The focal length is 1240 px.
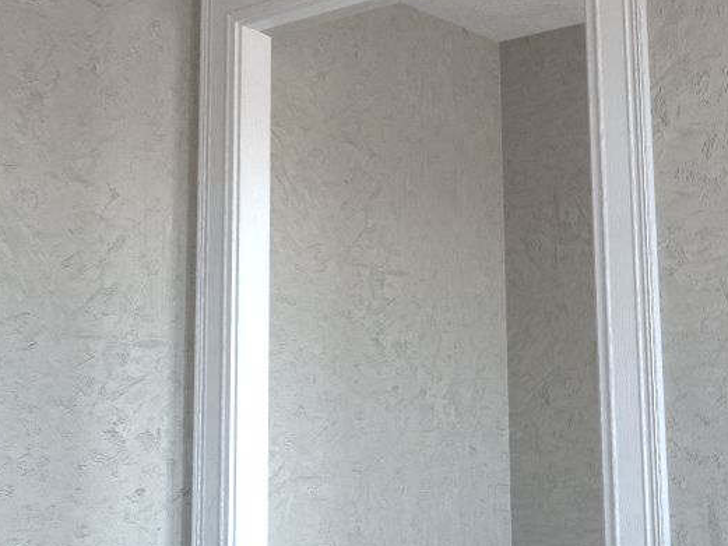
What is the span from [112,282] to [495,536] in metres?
2.82

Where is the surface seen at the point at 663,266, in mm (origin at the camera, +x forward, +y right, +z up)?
(3690, 877, 23)

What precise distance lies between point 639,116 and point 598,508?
10.2 feet

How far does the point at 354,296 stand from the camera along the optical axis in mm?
5788

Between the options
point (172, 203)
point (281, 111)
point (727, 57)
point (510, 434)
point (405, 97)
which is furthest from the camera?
point (510, 434)

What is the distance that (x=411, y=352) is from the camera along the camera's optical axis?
240 inches

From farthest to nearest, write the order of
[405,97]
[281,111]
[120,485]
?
[405,97] → [281,111] → [120,485]

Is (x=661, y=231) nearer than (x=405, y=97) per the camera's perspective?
Yes

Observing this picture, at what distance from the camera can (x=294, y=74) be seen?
18.3 ft

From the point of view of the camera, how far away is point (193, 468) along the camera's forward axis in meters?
4.81

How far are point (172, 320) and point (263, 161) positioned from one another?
0.73 meters

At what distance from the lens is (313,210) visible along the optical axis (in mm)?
5609

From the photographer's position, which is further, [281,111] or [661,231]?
[281,111]

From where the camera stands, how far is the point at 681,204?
367 cm

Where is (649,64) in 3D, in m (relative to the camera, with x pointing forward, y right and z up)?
(3.77, 0.86, 0.63)

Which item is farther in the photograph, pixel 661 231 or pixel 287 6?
pixel 287 6

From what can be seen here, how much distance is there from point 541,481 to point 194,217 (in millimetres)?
2607

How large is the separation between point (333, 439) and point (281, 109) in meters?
1.50

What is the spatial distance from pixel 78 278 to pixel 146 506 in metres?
0.91

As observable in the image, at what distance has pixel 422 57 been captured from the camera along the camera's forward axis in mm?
6373

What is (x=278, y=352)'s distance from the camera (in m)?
5.36

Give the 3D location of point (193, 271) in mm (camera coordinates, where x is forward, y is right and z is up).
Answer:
(4961, -687, 6)

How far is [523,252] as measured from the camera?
6.75m
